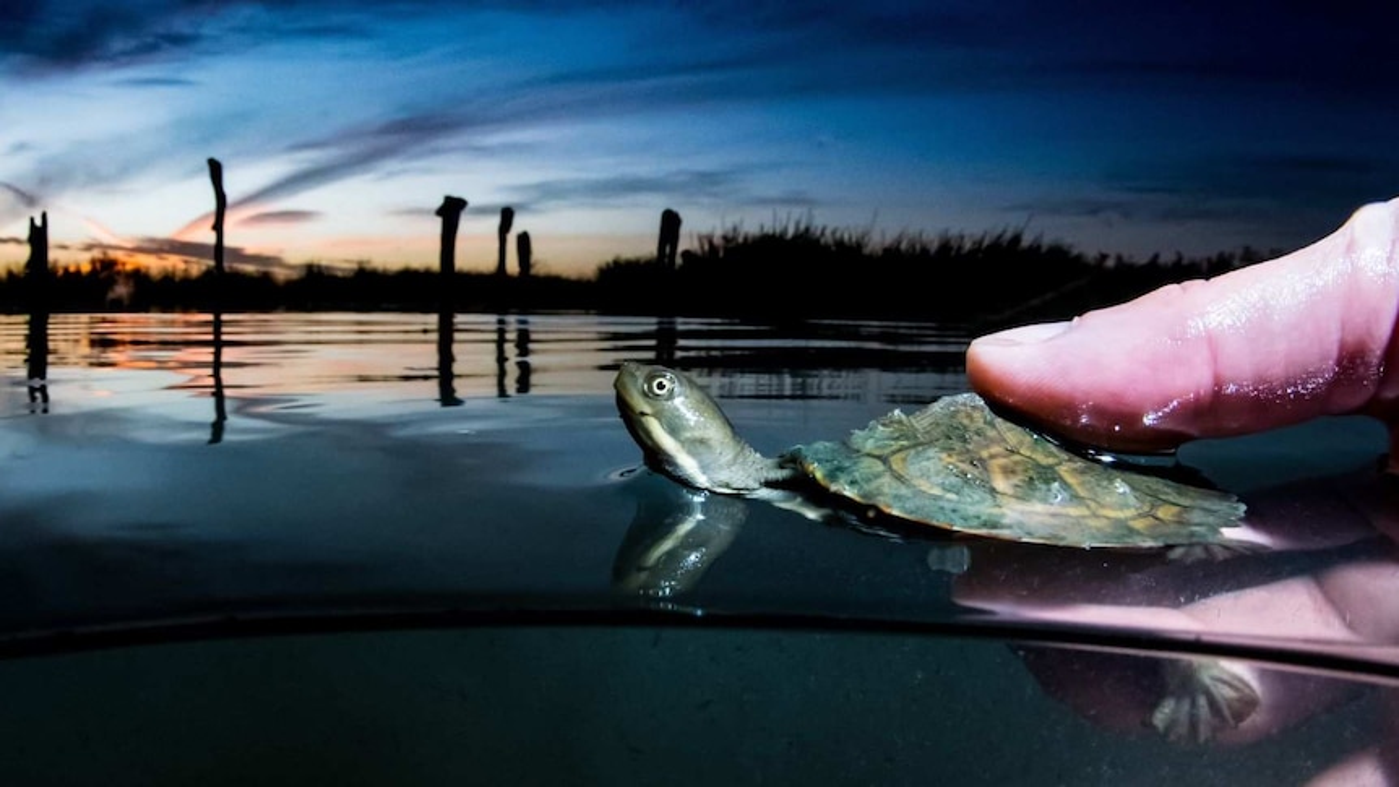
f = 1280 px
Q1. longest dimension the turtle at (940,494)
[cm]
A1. Maybe 7.5 cm.

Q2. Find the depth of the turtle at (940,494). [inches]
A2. Somewhere near 5.6 in.

